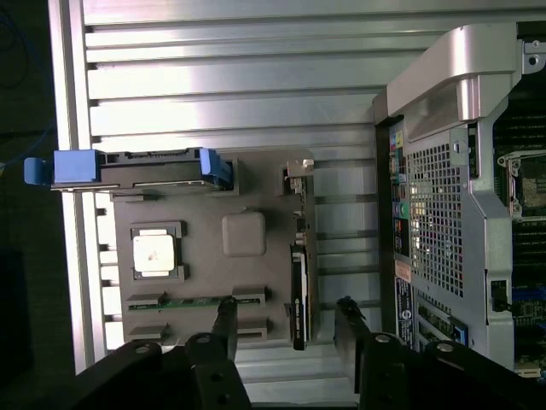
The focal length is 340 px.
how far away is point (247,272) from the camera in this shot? 36.9 cm.
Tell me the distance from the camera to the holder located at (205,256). 36.8 cm.
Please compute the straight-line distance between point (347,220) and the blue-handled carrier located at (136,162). 23.8 cm.
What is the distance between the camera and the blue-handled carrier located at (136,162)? 21.5 cm.
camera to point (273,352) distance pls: 37.8 cm.
